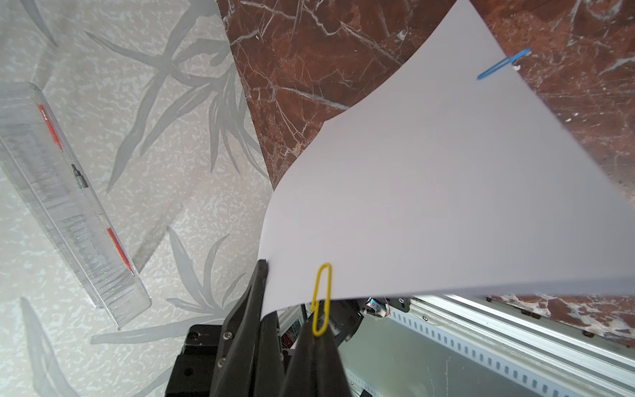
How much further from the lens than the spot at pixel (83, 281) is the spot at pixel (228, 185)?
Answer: roughly 181 millimetres
